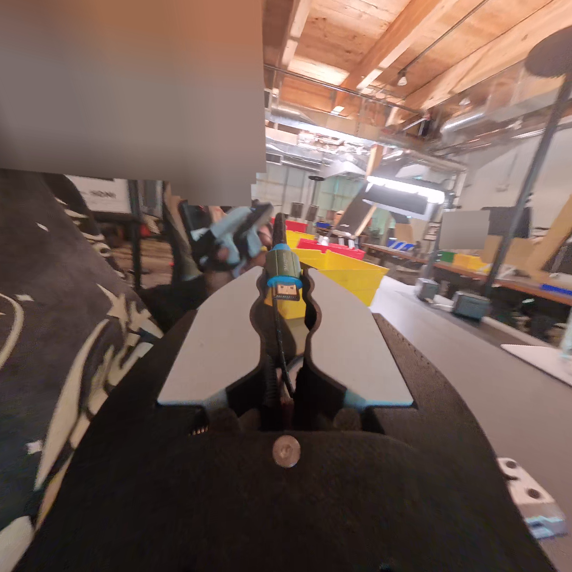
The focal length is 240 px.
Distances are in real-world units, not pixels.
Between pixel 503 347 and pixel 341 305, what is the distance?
1.963ft

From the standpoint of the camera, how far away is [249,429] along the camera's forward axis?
213mm

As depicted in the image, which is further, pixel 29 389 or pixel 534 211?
pixel 534 211

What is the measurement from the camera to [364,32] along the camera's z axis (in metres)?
3.220

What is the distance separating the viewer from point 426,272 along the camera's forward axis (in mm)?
963

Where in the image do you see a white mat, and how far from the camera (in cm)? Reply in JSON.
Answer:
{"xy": [545, 359], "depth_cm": 47.0}

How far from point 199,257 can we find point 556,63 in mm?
2080

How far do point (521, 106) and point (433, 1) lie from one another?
1.633 m

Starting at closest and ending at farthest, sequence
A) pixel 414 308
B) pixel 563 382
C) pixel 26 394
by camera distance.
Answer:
pixel 26 394, pixel 563 382, pixel 414 308

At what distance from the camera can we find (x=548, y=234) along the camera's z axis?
0.501m

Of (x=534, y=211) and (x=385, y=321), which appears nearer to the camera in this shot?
(x=385, y=321)

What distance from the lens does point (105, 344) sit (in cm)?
20.2

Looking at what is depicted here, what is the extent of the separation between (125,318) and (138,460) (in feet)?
0.792

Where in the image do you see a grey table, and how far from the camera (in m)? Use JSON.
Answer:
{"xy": [433, 334], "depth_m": 0.505}

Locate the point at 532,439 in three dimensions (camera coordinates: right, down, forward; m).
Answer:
(0.269, 0.168, 0.262)

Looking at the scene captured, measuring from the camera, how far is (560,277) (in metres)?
0.450

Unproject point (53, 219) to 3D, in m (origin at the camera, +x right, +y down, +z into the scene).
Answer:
(-0.213, -0.061, 0.221)

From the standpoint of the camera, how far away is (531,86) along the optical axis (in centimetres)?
273.7

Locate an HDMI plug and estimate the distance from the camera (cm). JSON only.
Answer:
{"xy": [282, 263], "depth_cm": 13.2}

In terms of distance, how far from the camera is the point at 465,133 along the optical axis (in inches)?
164.46
